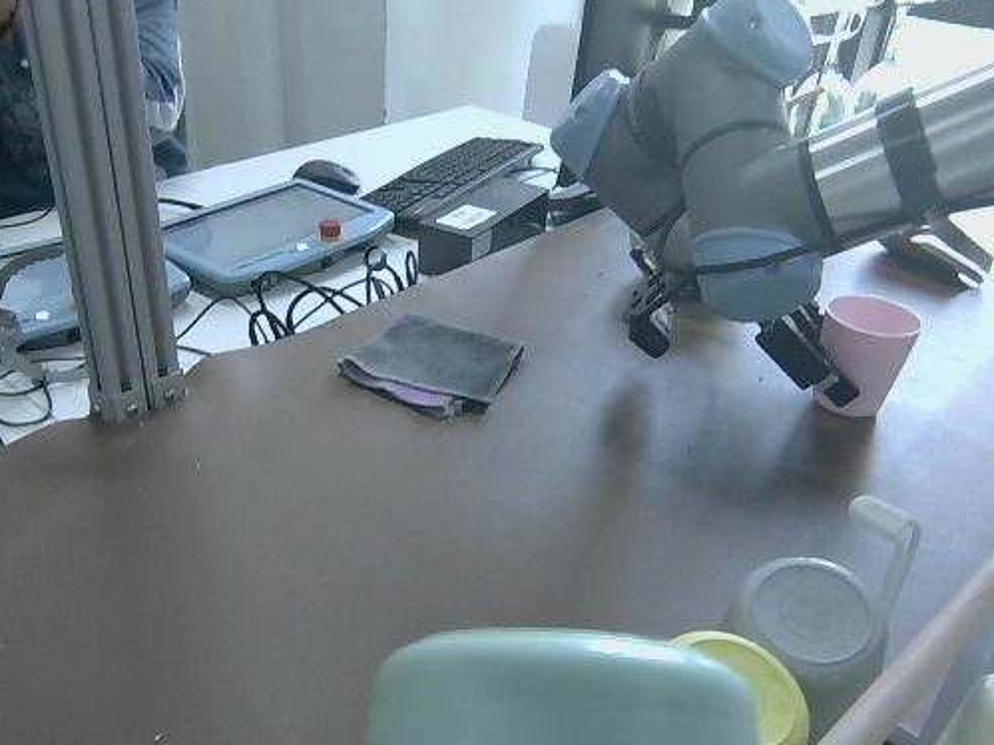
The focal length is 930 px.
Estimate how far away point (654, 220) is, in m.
0.750
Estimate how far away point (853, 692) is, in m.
0.340
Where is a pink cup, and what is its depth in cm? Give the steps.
Location: (867, 331)
Opposite edges: (823, 344), (899, 369)
Span in pixels = √((899 - 823)² + (369 - 344)²) = 80 px
Actual span ≈ 6.3 cm
Distance = focal length × actual span / span in pixels = 930 × 6.3 / 80 = 73.2 cm
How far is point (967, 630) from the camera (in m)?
0.330
